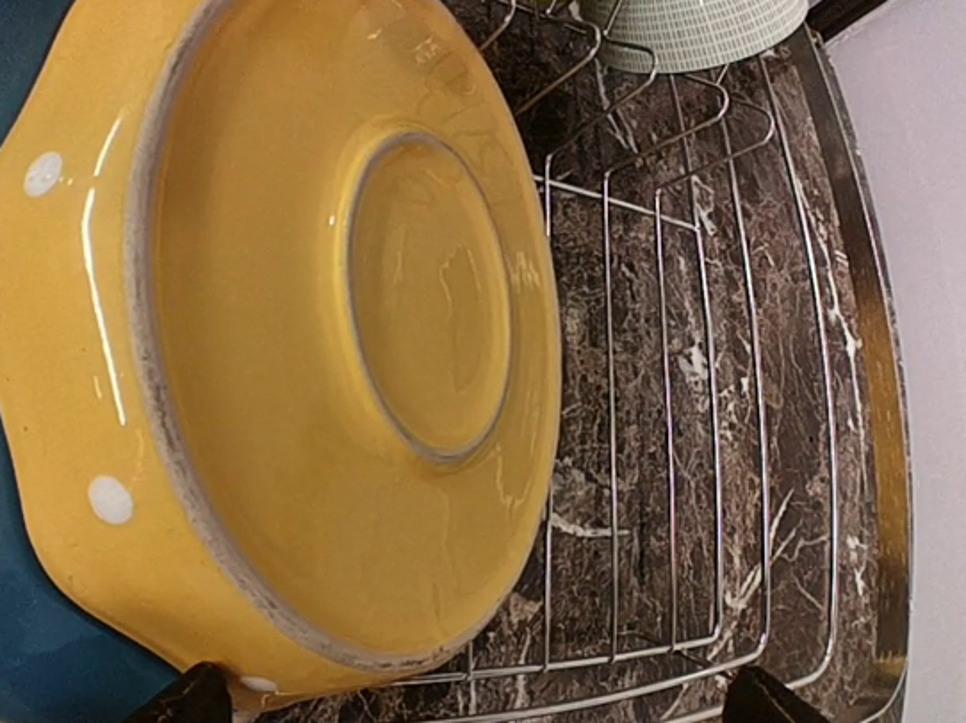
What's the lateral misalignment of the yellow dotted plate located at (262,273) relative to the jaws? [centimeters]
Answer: left 3.5 cm
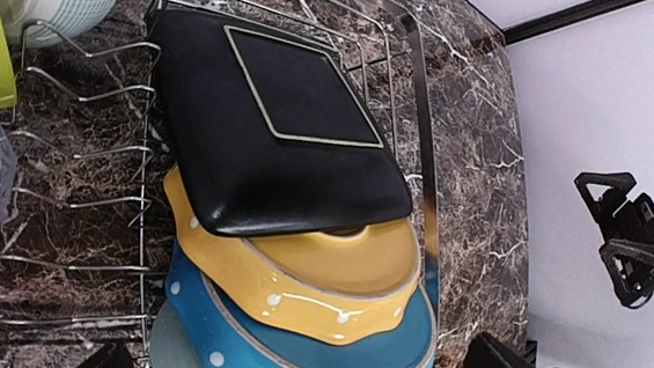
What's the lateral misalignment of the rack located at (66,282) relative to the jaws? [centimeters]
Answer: left 15.9 cm
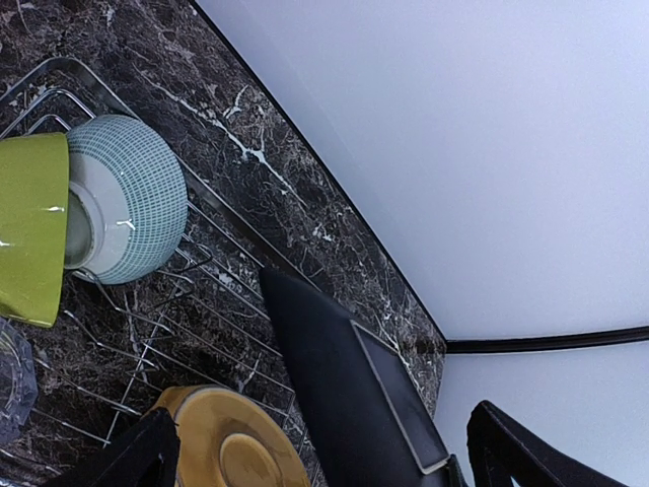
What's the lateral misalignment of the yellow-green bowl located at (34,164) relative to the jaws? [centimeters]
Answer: left 13.5 cm
